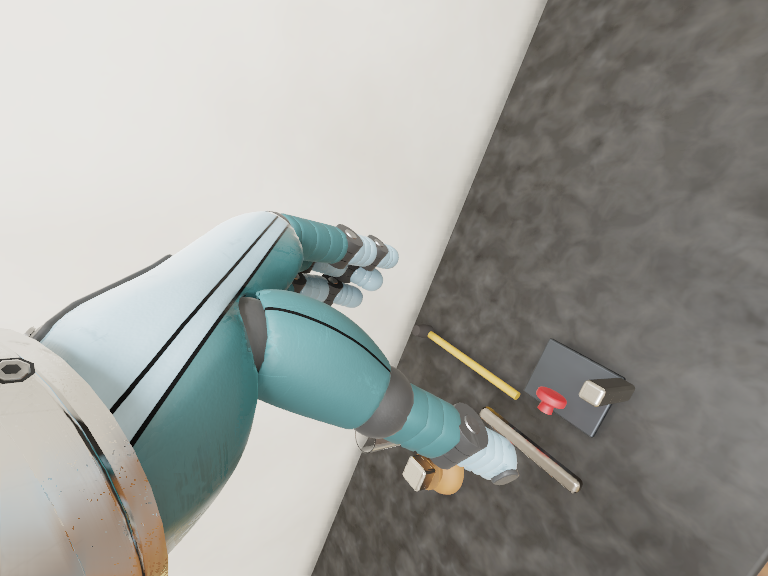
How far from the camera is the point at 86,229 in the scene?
50.5cm

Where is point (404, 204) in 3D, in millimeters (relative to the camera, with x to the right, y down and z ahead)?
(43, -174, 799)

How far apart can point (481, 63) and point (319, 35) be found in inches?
14.19

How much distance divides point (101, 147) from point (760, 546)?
0.945 metres

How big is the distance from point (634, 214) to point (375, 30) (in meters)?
0.511

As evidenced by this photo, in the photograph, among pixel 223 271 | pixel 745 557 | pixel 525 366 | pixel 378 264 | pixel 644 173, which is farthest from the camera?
pixel 525 366

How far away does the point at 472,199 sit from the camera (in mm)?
850

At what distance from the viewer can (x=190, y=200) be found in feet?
1.848

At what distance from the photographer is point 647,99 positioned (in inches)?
24.24

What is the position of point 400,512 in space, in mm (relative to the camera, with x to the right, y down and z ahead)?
(38, 519, 885)

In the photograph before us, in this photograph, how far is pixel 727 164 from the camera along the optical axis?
1.741 ft

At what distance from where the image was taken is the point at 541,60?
2.519 feet

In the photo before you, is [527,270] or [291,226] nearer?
[291,226]

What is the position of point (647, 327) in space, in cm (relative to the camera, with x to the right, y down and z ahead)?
(39.6, 5.9, 57.5)

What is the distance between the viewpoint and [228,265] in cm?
8.4

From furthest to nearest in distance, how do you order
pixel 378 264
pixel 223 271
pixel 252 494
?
pixel 252 494
pixel 378 264
pixel 223 271

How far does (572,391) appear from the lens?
0.630m

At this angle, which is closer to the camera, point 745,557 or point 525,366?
point 745,557

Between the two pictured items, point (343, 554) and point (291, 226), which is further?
point (343, 554)

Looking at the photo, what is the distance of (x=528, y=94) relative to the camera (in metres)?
0.780

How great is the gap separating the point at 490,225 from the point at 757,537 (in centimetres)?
59.8

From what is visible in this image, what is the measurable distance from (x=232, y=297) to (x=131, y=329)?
0.064 feet

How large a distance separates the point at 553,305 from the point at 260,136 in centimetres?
56.7
